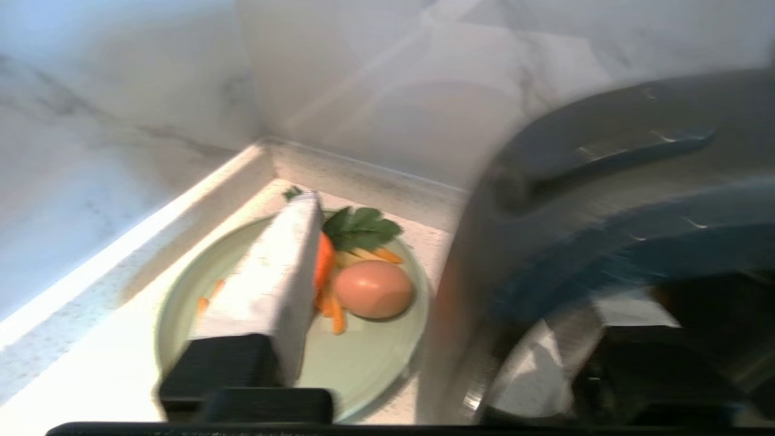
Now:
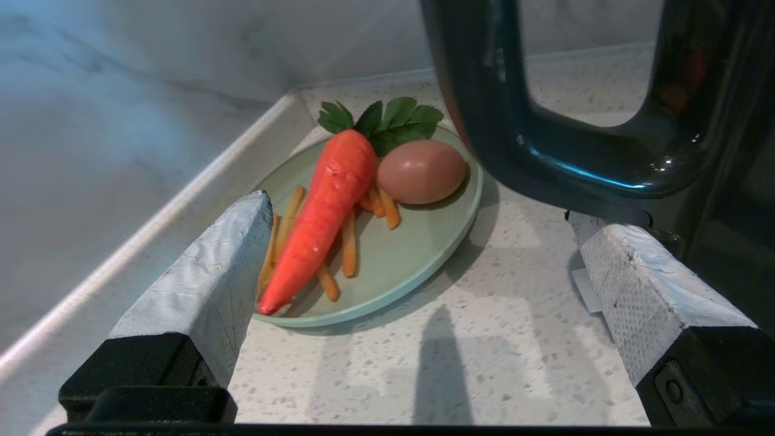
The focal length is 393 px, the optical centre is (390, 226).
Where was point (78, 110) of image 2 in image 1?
[35, 153]
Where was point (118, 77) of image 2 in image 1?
[88, 122]
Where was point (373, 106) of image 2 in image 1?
[344, 209]
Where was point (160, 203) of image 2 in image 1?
[101, 246]
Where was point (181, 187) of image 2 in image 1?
[126, 230]
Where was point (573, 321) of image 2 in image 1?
out of view
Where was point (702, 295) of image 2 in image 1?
out of view
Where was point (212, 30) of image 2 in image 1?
[196, 80]
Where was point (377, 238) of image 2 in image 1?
[322, 339]
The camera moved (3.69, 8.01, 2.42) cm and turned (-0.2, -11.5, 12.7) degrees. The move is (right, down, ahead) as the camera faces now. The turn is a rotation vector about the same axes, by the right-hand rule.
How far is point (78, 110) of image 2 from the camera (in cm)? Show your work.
Match in image 1: (35, 153)
Lens distortion: small
Corrected for the turn = (35, 153) rotated by (0.2, 11.5, -12.7) degrees = (151, 223)
Parallax in y = 223 - 110 = 113 px
Pixels from centre = 223 - 226 = -3 px
Depth = (focal length × move down - pixels from centre × move ahead) / parallax = (393 × 8.01 - (-3) × 2.42) / 113 = (3147.93 - (-7.26)) / 113 = 3155.19 / 113 = 27.9 cm
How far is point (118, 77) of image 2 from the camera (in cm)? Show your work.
Match in image 1: (88, 122)
Lens distortion: small
Corrected for the turn = (88, 122) rotated by (0.2, 11.5, -12.7) degrees = (184, 186)
Parallax in y = 186 - 77 = 109 px
Pixels from centre = 186 - 226 = -40 px
Depth = (focal length × move down - pixels from centre × move ahead) / parallax = (393 × 8.01 - (-40) × 2.42) / 109 = (3147.93 - (-96.8)) / 109 = 3244.73 / 109 = 29.8 cm
